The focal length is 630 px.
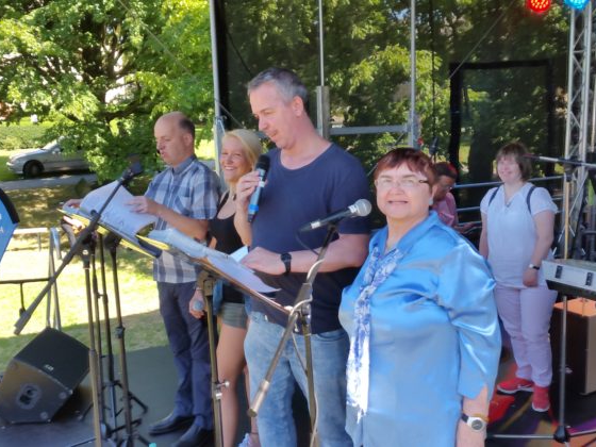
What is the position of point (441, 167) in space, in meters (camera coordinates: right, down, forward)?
(0.95, -0.37, 4.19)

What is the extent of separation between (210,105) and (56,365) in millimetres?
6451

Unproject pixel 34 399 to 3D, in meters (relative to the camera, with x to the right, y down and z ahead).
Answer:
(-1.48, 0.99, 3.57)

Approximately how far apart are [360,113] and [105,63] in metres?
5.52

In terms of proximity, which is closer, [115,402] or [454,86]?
[115,402]

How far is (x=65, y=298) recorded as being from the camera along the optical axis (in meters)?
7.42

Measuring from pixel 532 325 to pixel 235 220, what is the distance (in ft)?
6.41

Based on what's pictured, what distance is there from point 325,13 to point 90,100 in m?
4.24

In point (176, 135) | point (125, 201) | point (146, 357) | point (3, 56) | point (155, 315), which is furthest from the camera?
point (3, 56)

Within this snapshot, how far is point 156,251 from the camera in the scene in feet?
7.90

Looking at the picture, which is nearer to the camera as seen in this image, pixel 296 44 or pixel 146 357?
pixel 146 357

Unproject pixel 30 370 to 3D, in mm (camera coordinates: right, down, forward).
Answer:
(-1477, 814, 3499)

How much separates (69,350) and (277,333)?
199cm

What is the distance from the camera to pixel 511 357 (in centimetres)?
439

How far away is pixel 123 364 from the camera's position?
2774 millimetres

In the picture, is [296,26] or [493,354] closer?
[493,354]

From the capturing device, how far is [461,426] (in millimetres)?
1685

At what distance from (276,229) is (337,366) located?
493mm

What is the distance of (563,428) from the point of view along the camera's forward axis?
3.05m

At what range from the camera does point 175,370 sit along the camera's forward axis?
4407mm

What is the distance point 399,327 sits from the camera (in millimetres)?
1679

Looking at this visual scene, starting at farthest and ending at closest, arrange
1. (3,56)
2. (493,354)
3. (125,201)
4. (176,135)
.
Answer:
(3,56), (176,135), (125,201), (493,354)

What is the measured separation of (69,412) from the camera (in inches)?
146
